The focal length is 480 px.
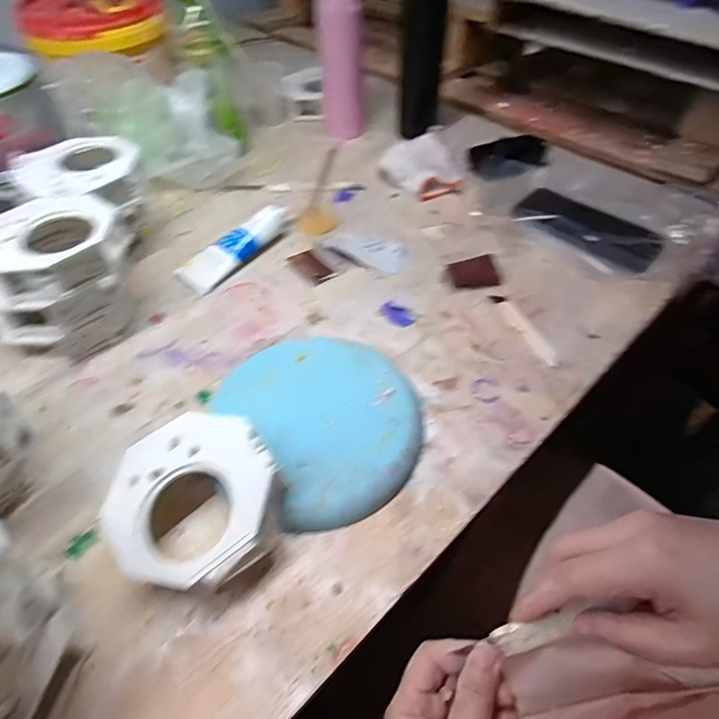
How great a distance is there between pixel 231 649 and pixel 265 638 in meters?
0.022

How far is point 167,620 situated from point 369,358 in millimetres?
259

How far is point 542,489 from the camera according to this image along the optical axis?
1.801 ft

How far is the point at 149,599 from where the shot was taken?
331mm

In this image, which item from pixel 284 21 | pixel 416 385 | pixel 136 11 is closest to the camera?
pixel 416 385

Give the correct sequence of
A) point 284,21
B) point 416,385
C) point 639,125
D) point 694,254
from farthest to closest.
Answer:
point 284,21 > point 639,125 > point 694,254 > point 416,385

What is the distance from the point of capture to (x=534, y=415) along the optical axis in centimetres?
41.8

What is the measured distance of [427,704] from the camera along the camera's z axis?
266 millimetres

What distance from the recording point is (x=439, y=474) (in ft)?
1.262

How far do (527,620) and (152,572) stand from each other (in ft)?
0.755

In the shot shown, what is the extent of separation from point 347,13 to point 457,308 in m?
0.447

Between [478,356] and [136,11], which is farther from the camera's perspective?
[136,11]

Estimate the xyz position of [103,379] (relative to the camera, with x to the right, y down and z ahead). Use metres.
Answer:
(-0.246, 0.019, 0.458)

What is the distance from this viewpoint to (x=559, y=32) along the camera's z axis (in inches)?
28.47

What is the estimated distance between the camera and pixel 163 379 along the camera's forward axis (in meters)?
0.452

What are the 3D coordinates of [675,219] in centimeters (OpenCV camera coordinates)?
(36.7, -16.2, 55.3)

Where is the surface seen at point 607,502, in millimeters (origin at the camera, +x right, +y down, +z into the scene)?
(237, 137, 456)

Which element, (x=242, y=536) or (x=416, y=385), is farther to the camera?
(x=416, y=385)

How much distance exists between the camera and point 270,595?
0.328 m

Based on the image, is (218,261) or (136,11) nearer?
(218,261)

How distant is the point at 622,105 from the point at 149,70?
748mm

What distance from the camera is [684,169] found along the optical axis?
664 millimetres

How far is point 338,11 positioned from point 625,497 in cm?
68.0
